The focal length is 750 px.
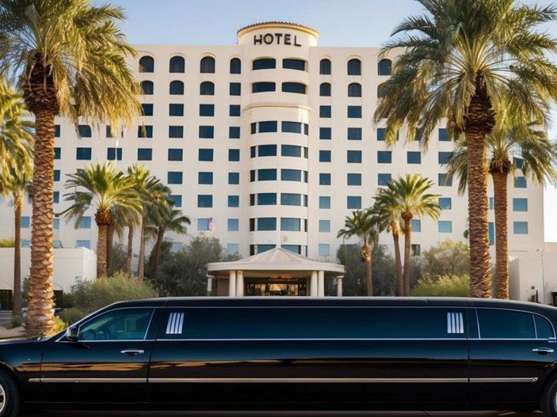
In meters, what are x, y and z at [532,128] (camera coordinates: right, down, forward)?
(13.68, -4.30, 40.36)

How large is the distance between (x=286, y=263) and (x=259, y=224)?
881 inches

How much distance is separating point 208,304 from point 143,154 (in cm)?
6982

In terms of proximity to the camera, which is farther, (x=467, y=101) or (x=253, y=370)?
(x=467, y=101)

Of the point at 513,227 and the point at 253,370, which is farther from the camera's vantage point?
the point at 513,227

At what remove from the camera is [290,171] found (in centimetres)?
7512

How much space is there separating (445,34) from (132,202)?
106 ft

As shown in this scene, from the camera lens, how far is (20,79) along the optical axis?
23880 millimetres

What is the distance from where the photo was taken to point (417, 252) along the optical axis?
250 ft

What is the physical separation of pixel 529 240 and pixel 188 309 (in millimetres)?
73276

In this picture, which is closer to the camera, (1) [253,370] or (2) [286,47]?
(1) [253,370]

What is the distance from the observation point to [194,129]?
78309 millimetres

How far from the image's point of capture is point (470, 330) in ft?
31.8

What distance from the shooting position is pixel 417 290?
56979mm

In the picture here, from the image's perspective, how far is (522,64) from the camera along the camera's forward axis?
25.4m

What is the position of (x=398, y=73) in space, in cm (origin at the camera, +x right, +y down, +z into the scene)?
(418, -467, 2613)

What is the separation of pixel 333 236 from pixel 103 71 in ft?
178

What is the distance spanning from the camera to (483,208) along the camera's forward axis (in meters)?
24.6

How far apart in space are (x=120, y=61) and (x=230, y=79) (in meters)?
54.0

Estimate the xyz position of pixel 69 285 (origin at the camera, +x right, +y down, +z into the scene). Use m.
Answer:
(-16.88, 6.21, 60.79)

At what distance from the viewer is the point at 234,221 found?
253 feet

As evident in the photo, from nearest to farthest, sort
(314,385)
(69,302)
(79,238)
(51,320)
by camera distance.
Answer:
(314,385), (51,320), (69,302), (79,238)

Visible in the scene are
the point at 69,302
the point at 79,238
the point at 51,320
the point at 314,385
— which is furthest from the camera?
the point at 79,238
